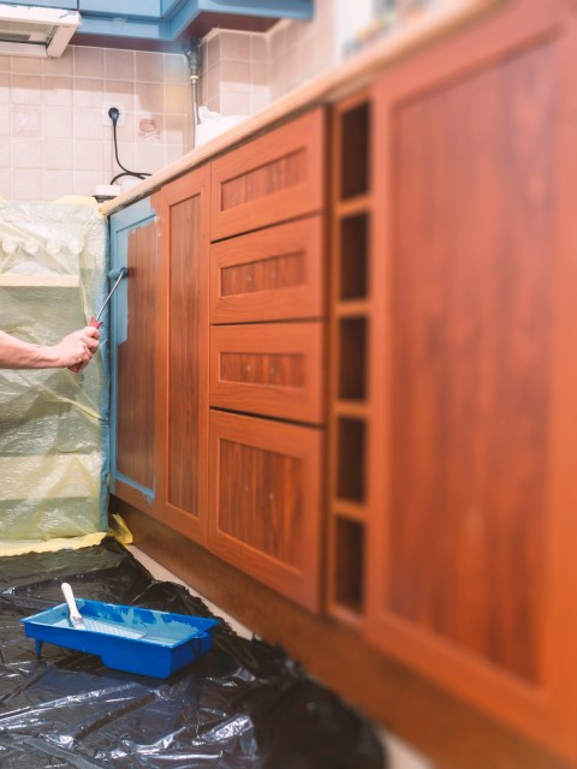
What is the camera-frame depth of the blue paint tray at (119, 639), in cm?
117.6
